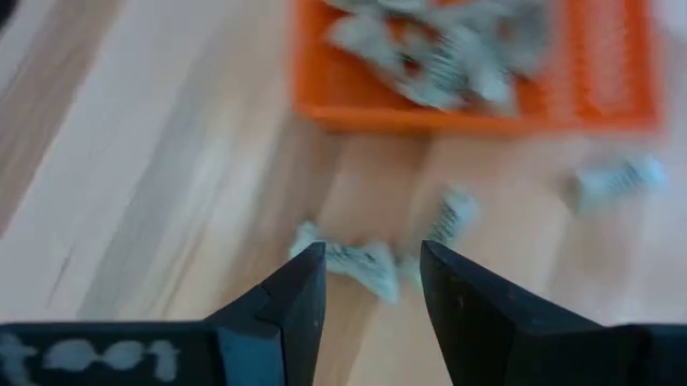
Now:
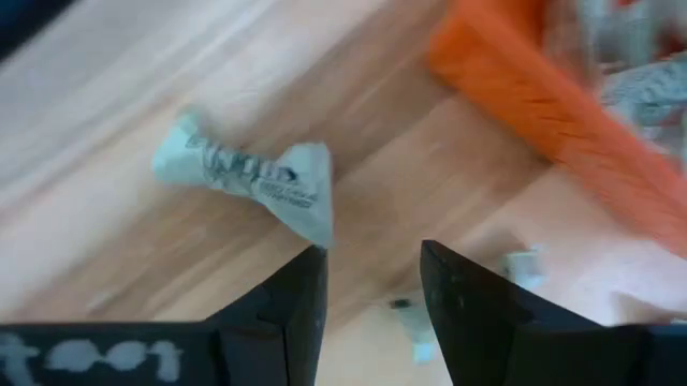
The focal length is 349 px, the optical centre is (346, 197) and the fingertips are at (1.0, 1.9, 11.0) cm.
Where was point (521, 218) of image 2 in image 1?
[437, 173]
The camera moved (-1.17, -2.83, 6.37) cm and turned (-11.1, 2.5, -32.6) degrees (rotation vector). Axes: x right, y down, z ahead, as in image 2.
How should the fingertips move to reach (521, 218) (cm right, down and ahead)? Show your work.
Match in image 1: (437, 173)
Lens distortion: small
With the camera's turn undone = (437, 173) rotated by (11.1, -2.5, 32.6) degrees = (440, 157)
Disparity in x = 440 - 521 = -81 px
Pixels from centre = 440 - 346 = 94 px
Depth = (focal length * move right - pixels from centre * move ahead) / disparity = (349 * (-1.17) - 94 * 6.37) / (-81) = (-408.33 - 598.78) / (-81) = -1007.11 / (-81) = 12.4 cm
Right of the camera = (x - centre x) * depth / focal length = (521 - 346) * 12.4 / 349 = 6.2 cm
Down from the camera = (y - centre y) * depth / focal length = (218 - 197) * 12.4 / 349 = 0.7 cm
Offset = (right, down, depth) - fingertips = (6.2, 0.7, 12.4) - (1.0, 1.9, 11.0) = (5.2, -1.2, 1.4) cm
Is that point where the fingertips would close? no
